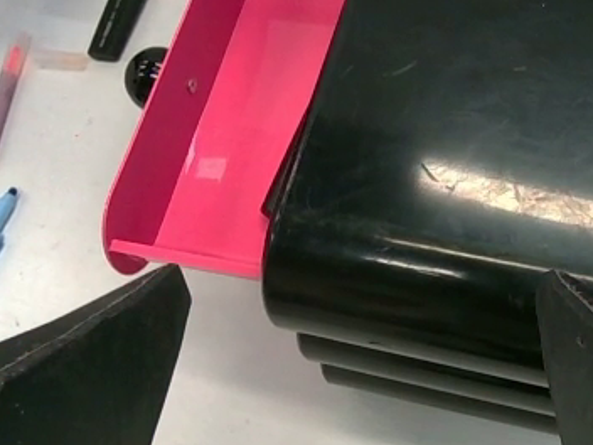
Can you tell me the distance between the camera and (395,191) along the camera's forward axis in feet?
0.743

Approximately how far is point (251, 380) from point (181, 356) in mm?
48

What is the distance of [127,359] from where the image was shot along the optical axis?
0.124 metres

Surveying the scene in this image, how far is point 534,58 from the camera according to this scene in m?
0.236

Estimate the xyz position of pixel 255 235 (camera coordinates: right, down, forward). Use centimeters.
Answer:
(-1.7, 0.5, 28.7)

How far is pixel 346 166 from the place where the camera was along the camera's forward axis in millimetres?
235

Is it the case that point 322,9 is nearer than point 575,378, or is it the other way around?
point 575,378

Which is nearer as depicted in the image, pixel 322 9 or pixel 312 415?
pixel 322 9

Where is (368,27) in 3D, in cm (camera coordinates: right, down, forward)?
(2.8, -7.7, 25.8)

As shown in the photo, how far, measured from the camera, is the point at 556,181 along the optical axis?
21.4cm

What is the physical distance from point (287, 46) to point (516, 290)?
0.578 ft

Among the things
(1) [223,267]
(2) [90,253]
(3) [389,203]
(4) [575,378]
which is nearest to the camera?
(4) [575,378]

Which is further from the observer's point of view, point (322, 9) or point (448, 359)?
point (322, 9)

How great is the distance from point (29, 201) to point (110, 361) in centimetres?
40.1

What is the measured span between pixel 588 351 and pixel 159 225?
0.700ft

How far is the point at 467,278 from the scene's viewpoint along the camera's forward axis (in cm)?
21.4

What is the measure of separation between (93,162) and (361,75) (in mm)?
292

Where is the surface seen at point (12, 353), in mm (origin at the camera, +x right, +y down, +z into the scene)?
(-40, 19, 101)

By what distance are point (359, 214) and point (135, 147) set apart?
0.102 metres

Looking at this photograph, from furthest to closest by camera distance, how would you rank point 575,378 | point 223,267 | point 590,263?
point 223,267 > point 590,263 > point 575,378

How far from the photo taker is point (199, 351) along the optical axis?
41.4 cm

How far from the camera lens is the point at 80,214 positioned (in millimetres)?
472

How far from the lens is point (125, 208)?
27.2cm
